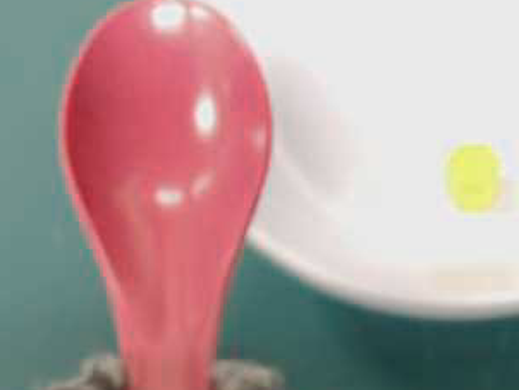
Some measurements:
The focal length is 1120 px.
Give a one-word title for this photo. Spoon
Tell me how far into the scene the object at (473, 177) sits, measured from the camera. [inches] 12.2
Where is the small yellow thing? On the white dish
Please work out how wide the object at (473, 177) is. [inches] 0.6
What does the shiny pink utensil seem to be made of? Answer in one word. Plastic
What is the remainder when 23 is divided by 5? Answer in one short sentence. The remainder is 3.
